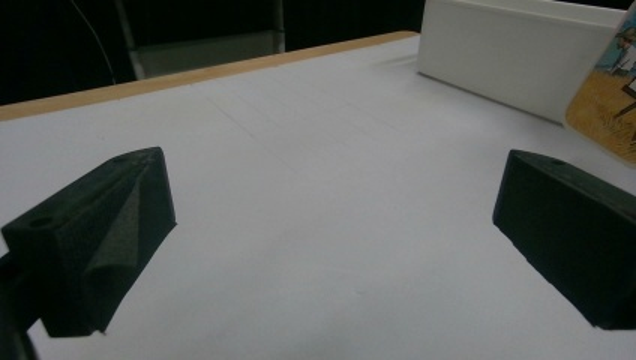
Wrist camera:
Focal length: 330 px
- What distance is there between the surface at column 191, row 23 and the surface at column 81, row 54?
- 19.9 inches
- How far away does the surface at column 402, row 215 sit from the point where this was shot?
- 8.9 inches
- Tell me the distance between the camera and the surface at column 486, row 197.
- 9.6 inches
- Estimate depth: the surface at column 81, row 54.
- 54.5 inches
